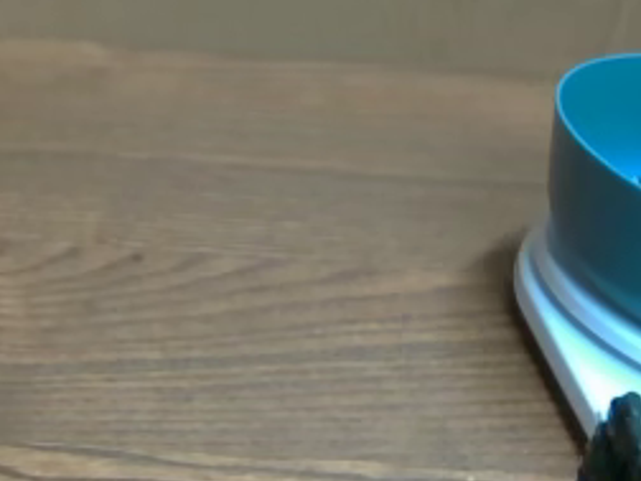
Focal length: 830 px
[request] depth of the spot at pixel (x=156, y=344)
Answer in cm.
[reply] 34.6 centimeters
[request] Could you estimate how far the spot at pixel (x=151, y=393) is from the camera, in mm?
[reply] 325 millimeters
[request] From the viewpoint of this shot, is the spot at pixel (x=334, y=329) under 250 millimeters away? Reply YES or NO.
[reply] NO
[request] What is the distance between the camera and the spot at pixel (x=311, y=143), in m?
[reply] 0.508 meters
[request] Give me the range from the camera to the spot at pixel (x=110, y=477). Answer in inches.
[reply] 11.4 inches
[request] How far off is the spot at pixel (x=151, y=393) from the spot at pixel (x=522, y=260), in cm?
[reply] 18.4 centimeters
